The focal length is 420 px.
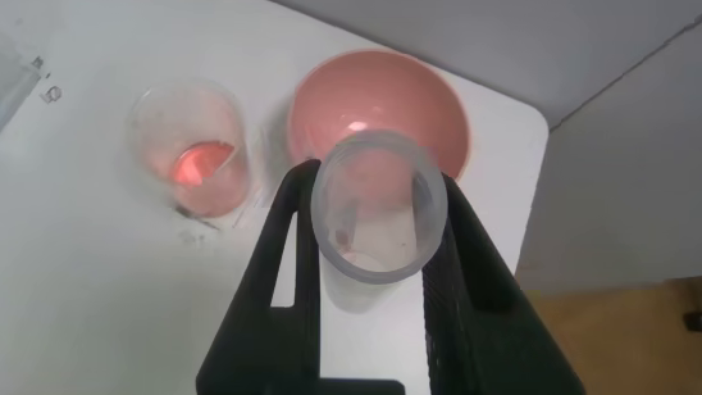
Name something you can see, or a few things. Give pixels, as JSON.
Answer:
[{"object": "clear test tube", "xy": [368, 250]}]

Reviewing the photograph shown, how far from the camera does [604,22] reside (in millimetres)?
340

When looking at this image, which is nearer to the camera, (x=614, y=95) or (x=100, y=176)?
(x=100, y=176)

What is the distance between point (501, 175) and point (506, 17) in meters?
0.146

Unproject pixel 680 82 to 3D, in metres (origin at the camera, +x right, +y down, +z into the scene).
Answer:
(0.283, -0.098, 0.366)

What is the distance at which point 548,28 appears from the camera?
14.31 inches

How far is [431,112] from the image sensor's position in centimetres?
37.6

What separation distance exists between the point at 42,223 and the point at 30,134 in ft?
0.291

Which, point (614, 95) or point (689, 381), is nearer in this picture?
point (614, 95)

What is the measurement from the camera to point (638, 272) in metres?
0.758

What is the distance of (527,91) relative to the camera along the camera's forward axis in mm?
437

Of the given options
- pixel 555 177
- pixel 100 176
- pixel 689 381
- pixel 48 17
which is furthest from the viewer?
pixel 689 381

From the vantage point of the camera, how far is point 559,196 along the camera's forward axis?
0.608 m

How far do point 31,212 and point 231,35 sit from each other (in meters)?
0.250

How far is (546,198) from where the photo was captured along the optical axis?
623mm

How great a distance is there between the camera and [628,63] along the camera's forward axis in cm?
36.7

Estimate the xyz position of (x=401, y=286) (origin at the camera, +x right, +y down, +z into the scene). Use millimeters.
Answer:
(45, 79, 372)

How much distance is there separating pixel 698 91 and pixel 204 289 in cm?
45.7
